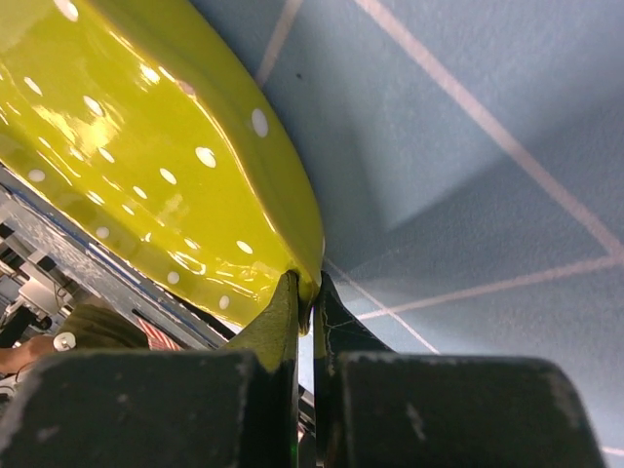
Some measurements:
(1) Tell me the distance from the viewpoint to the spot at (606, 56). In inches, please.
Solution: 2.1 inches
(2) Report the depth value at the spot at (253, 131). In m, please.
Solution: 0.090 metres
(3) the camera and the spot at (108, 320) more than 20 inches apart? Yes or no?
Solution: Yes
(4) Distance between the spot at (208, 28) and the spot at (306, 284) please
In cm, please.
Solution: 7.7 centimetres
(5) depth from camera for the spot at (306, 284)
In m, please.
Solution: 0.125 metres
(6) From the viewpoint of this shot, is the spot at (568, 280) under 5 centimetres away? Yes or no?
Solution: No
